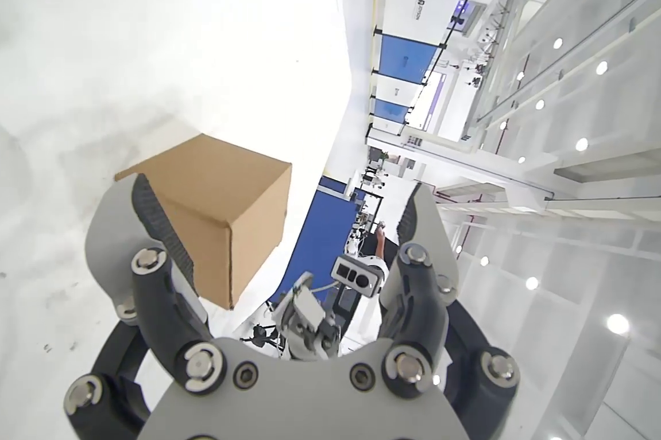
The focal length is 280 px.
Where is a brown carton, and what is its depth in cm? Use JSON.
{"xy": [221, 195], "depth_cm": 16.1}
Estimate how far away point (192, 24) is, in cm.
17.5
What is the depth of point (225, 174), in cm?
18.1
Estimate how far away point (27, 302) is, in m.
0.13
